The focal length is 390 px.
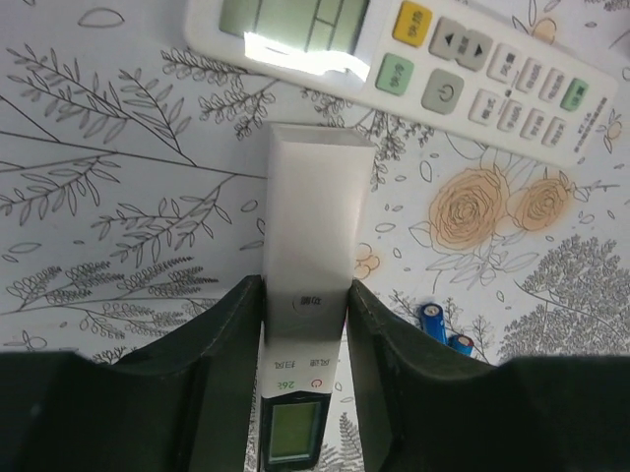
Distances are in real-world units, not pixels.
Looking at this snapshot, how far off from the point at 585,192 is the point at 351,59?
14.4 cm

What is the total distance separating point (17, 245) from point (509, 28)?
0.562 ft

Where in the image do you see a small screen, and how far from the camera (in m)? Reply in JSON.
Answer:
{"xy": [295, 430], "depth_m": 0.163}

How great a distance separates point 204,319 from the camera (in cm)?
9.9

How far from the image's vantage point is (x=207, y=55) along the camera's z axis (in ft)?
0.335

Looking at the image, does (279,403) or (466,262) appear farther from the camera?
(466,262)

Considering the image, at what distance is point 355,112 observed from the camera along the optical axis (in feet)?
0.446

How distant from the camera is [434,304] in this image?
7.29 inches

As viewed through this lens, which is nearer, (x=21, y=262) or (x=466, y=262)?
(x=21, y=262)

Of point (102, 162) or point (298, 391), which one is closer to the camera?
point (102, 162)

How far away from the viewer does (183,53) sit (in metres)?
0.114

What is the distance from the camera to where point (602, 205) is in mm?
189

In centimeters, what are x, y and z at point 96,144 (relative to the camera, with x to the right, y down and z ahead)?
(-6.5, -3.0, 11.8)

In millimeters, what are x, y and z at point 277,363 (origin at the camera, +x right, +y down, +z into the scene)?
(-11, 46, 144)

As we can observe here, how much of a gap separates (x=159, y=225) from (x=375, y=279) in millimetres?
92

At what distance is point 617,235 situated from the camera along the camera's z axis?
0.203 meters

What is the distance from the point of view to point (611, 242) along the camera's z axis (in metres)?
0.204

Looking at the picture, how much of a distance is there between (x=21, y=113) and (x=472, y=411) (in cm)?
13.3
